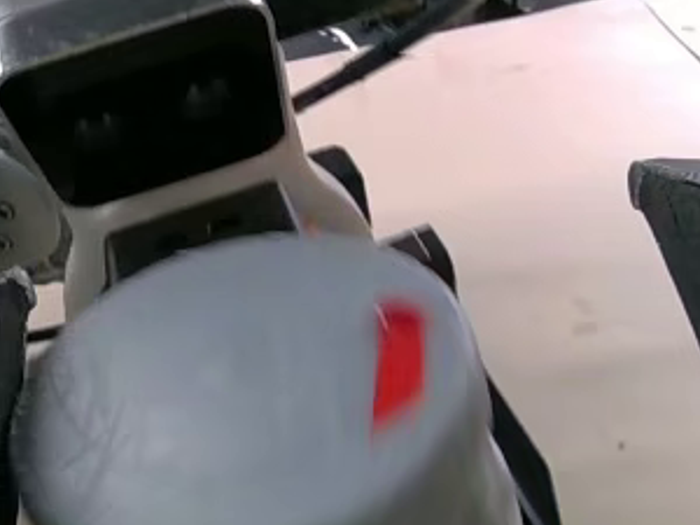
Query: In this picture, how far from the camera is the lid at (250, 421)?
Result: Around 8.6 cm.
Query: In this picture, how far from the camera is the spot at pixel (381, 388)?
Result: Around 8.6 cm.
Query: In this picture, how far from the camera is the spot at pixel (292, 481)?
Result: Around 8.0 cm.
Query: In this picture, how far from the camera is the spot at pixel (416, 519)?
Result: Around 8.0 cm.
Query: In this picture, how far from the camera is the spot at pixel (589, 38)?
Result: Around 61.9 cm.
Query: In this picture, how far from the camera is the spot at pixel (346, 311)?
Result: Around 9.3 cm.
